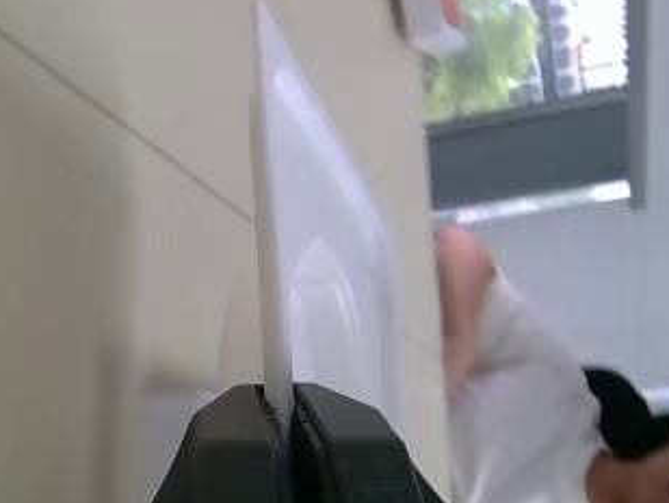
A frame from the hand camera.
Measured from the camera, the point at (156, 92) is 10.3 in away.
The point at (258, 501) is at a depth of 2.7 in.
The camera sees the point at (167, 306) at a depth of 9.7 in.
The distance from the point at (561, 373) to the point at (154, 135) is 38.2 in.
